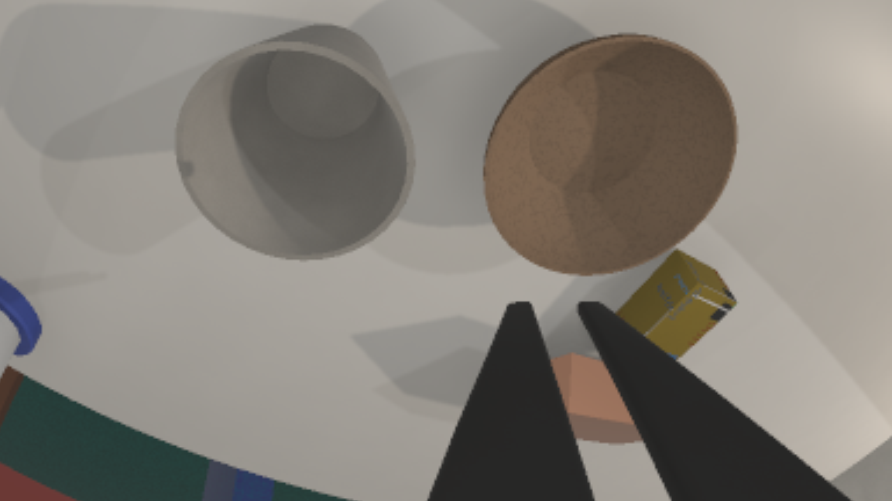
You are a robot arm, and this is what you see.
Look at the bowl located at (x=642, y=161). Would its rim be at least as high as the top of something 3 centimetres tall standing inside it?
Yes.
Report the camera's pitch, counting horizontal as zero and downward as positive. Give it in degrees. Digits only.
51
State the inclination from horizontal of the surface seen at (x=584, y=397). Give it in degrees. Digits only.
65
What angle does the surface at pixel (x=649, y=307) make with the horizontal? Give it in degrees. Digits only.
90
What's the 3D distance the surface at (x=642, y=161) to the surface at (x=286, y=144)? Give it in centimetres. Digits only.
20
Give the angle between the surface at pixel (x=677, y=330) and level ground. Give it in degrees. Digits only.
0
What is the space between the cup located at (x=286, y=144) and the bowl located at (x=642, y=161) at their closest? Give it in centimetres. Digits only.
4
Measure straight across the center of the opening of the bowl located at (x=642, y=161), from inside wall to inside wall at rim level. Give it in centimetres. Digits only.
13
